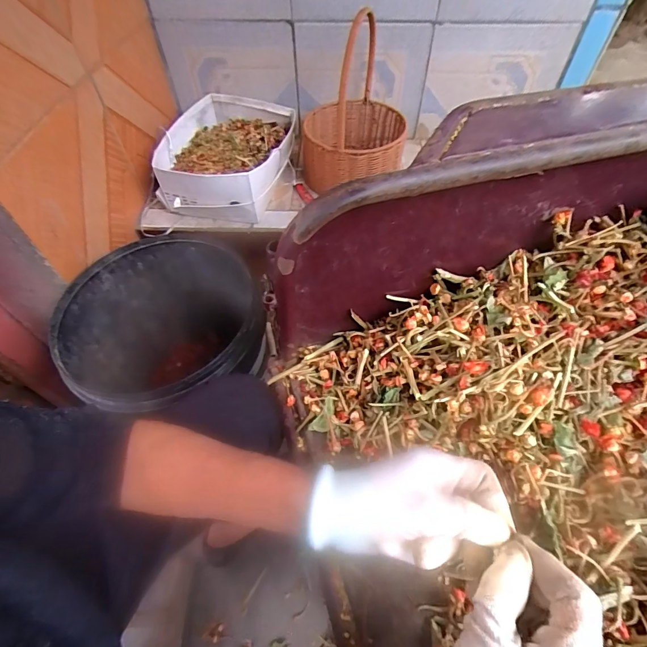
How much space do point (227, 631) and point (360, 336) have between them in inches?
22.57

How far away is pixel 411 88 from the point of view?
87.4 cm

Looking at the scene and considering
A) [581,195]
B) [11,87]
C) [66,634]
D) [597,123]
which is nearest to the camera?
[66,634]

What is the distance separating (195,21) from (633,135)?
2.579 ft

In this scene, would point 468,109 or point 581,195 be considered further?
point 581,195

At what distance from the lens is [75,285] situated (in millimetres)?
593

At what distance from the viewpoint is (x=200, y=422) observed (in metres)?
0.367

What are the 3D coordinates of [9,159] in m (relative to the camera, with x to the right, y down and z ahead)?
(-0.407, -0.213, 0.487)

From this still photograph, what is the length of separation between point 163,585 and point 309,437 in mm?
472

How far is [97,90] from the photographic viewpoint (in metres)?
0.645

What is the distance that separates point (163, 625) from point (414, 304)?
656mm

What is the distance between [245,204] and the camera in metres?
0.732

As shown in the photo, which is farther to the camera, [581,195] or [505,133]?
[581,195]

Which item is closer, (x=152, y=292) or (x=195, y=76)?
(x=152, y=292)

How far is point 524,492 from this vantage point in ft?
1.036

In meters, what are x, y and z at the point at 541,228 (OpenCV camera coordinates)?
(0.232, -0.101, 0.400)

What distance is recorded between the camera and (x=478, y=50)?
2.653 ft

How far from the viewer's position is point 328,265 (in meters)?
0.344

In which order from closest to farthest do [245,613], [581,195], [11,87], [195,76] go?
[581,195], [11,87], [245,613], [195,76]

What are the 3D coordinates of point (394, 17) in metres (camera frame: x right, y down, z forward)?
(0.144, -0.622, 0.765)

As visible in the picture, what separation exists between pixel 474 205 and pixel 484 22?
2.270 ft

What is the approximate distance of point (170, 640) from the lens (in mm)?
609

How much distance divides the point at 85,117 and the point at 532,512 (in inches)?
32.25
